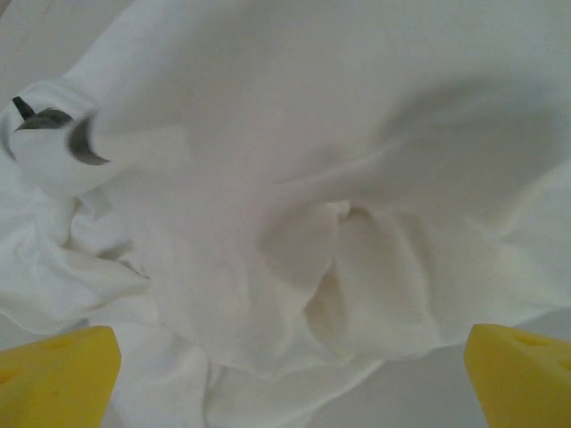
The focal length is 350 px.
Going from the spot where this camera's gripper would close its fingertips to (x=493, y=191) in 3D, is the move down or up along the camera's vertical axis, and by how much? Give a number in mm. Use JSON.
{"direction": "up", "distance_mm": 47}

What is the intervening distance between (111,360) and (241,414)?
14.0 cm

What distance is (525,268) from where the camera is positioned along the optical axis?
17.3 centimetres

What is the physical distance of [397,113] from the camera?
0.698ft

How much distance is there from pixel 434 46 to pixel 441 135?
0.061m

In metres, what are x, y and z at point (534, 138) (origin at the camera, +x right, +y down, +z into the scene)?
(0.132, -0.040, 0.184)

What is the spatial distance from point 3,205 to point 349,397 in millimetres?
335

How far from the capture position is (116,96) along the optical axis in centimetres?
28.8

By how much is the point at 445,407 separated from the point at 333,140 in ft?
0.522

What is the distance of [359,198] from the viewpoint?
207mm

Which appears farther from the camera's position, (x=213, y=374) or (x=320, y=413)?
(x=213, y=374)

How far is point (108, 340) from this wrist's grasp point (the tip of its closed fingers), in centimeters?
4.8

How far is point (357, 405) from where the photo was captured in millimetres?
187

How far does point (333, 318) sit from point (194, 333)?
83 millimetres

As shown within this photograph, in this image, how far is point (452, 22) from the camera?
0.700 feet

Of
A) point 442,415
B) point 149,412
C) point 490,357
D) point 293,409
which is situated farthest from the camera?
point 149,412

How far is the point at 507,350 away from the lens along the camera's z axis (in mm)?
78

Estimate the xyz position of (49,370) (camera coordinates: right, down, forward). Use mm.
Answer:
(-48, 32, 70)

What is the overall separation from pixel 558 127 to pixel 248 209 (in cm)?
17.6

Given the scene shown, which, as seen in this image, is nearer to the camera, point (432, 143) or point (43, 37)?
point (432, 143)

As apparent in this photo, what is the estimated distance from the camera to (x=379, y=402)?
184 mm

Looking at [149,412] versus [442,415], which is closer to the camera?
[442,415]

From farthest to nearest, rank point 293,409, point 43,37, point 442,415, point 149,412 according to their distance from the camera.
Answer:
point 43,37 → point 149,412 → point 293,409 → point 442,415

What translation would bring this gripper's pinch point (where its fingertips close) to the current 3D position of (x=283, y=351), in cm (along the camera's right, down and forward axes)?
(-0.3, 4.1, 9.9)

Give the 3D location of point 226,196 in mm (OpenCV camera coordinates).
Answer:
(-39, -11, 229)

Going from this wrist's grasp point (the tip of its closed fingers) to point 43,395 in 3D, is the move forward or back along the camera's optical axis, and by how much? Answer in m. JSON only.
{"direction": "back", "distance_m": 0.025}

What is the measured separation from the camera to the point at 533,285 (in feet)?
0.560
